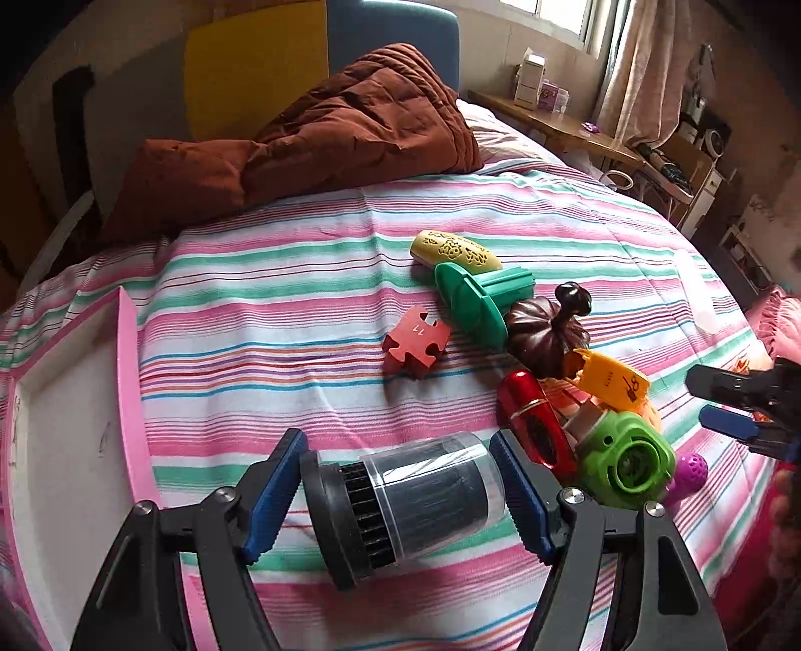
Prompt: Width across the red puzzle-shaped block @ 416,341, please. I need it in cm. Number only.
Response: 3.3

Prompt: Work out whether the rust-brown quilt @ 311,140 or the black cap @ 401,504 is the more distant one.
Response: rust-brown quilt

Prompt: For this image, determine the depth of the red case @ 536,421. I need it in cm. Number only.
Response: 15.5

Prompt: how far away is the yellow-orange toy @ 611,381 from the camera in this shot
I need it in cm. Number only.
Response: 14.2

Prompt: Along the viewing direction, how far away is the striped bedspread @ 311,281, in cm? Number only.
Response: 22.4

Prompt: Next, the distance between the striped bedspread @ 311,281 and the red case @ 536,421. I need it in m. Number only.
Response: 0.184

